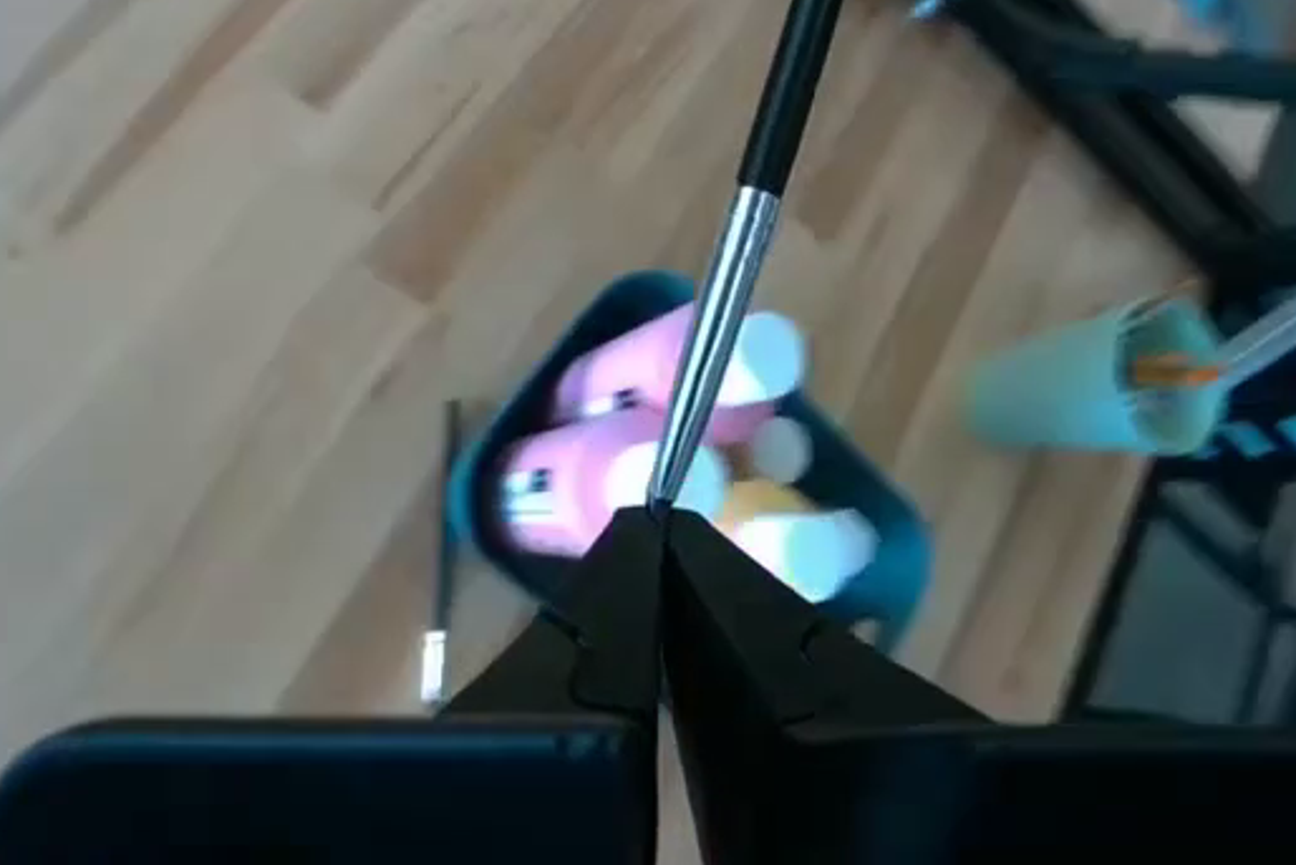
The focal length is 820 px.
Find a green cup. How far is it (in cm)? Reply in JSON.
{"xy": [1052, 397], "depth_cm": 43.6}
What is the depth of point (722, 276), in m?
0.101
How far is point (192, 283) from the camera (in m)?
0.344
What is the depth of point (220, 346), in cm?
34.6
